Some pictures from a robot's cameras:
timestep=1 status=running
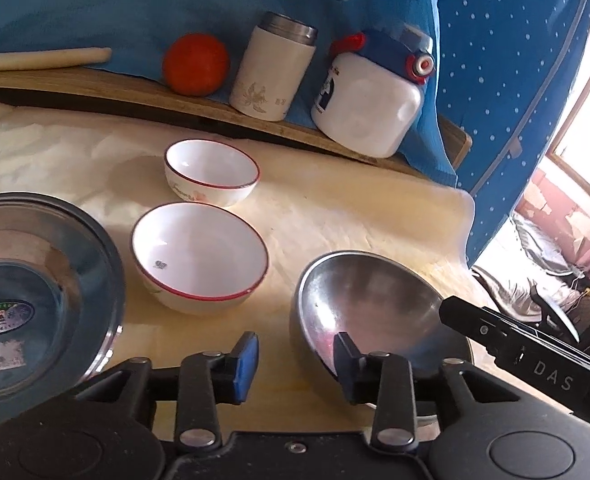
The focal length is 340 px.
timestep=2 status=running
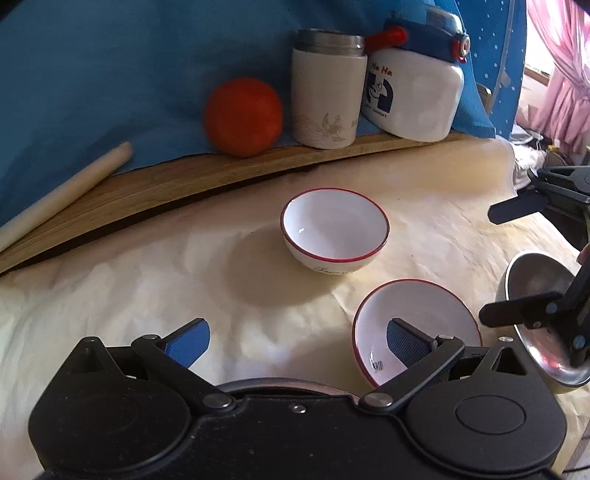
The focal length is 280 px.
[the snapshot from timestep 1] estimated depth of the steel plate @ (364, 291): 21.4 cm
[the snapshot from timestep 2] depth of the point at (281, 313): 20.1 cm
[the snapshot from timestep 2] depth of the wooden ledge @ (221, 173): 21.7 cm
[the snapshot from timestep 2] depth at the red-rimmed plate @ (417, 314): 17.9 cm
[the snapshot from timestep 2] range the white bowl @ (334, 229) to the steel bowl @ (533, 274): 19.2 cm
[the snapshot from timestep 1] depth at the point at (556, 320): 71.1 cm
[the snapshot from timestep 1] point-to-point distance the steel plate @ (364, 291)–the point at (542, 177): 279.7 cm
